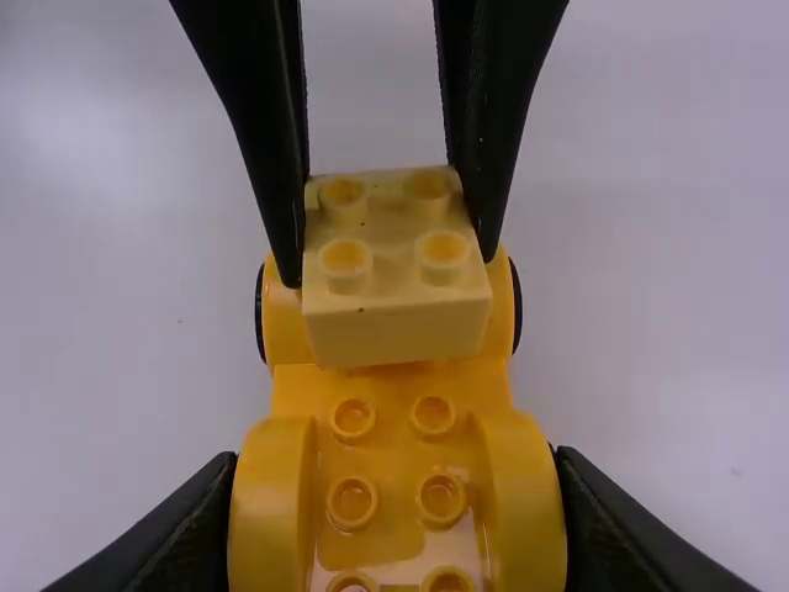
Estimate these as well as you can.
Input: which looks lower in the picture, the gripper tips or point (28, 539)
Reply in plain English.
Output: In the picture, point (28, 539) appears lower than the gripper tips.
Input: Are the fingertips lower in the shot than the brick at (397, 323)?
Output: Yes.
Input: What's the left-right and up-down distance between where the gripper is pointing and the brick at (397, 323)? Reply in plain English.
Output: That's 0.0 cm left and 3.3 cm up.
